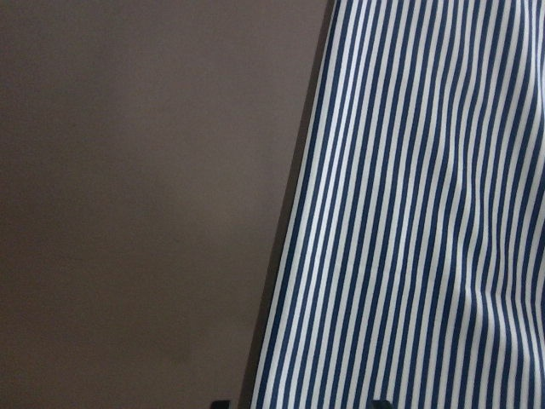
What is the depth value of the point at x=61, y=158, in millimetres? 188 millimetres
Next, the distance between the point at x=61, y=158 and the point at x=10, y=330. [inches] 3.2 inches
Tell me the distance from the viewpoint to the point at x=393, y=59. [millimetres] 213 millimetres
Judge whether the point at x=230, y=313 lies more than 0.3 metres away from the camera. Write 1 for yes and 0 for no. 0
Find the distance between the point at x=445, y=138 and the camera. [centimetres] 21.1 centimetres
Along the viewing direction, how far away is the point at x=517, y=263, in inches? 8.6 inches
